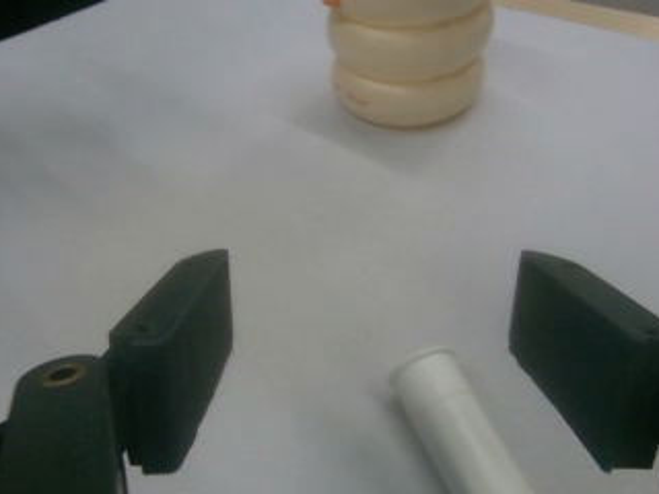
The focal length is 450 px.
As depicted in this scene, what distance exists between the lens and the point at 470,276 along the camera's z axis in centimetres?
21.5

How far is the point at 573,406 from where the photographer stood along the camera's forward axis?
0.077 m

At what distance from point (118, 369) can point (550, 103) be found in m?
0.321

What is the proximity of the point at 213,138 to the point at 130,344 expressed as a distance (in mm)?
265

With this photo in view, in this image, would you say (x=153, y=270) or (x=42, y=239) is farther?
(x=42, y=239)

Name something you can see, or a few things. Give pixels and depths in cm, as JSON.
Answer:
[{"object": "small white plastic tube", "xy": [462, 427], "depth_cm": 14.4}]

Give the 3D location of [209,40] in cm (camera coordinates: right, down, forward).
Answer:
(-11.3, -19.4, 41.9)

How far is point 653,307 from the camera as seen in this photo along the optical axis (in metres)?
0.196

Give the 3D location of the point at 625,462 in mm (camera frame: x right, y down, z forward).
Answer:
(46, 34, 70)

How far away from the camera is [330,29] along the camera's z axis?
0.276m

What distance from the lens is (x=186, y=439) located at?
0.074 meters

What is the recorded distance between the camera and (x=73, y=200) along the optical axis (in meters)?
0.280

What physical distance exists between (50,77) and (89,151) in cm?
14.2

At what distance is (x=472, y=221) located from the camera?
0.785 feet

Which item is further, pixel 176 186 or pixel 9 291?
pixel 176 186

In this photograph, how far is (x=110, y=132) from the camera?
1.077ft

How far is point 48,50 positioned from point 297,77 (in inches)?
10.53

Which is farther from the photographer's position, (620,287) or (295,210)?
(295,210)
